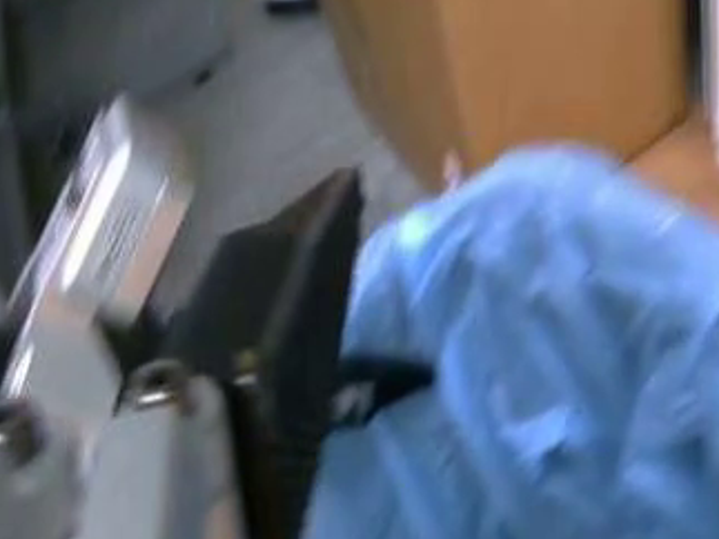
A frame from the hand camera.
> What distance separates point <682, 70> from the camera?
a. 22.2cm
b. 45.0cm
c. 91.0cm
c
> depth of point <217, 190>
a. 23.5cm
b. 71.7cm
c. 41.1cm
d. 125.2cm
d
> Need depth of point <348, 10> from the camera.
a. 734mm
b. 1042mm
b
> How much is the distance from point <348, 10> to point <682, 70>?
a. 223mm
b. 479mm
b
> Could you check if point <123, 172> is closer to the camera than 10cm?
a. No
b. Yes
a
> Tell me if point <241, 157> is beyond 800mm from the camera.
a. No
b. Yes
b
